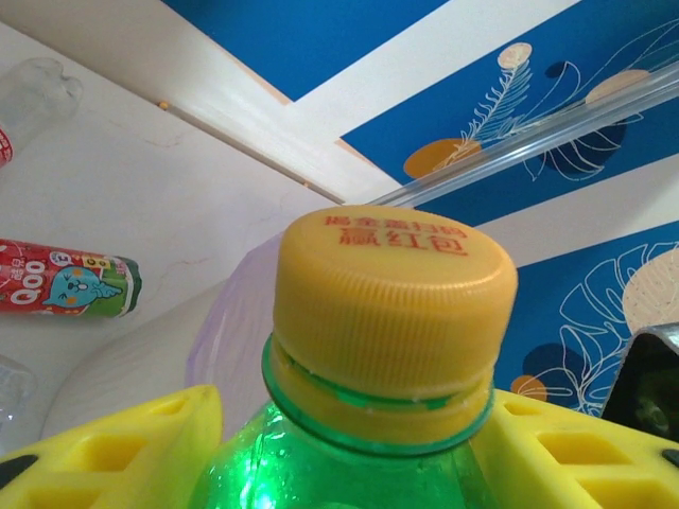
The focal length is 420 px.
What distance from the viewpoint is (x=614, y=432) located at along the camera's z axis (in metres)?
0.07

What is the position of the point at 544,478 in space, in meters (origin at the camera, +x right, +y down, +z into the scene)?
(0.031, 0.034, 0.062)

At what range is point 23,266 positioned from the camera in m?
0.34

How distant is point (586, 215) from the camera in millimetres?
760

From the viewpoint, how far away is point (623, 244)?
716mm

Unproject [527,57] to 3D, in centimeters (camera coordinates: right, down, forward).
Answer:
(29.1, -30.4, 64.0)

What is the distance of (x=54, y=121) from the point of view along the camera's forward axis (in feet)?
1.47

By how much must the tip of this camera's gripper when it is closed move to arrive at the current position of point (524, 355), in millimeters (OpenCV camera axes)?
(339, 153, 672)

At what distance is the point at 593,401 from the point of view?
689 mm

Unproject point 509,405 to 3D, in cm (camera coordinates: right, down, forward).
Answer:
(3.3, 2.9, 8.0)

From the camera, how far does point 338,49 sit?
0.58 m

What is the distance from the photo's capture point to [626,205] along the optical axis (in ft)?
2.39

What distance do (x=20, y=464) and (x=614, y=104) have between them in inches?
36.14

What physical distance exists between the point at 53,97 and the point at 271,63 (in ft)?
0.90

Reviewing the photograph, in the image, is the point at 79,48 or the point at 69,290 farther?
the point at 79,48

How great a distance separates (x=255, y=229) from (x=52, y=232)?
0.995 ft

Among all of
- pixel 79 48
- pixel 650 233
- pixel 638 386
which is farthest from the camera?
pixel 650 233

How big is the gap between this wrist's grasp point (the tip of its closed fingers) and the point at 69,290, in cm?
35.9

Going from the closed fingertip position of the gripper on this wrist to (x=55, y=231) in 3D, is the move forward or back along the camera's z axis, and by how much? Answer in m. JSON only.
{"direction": "forward", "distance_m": 0.327}

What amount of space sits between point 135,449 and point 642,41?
0.85m

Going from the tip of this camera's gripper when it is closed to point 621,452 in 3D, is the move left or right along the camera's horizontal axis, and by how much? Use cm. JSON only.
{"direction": "right", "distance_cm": 4.3}

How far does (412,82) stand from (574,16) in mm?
238

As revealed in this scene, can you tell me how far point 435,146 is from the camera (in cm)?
82.8

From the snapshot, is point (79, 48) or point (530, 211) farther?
point (530, 211)

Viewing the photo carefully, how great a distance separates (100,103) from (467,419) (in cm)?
59.3

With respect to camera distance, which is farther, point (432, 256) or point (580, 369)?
point (580, 369)

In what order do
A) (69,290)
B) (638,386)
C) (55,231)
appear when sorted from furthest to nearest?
1. (55,231)
2. (69,290)
3. (638,386)
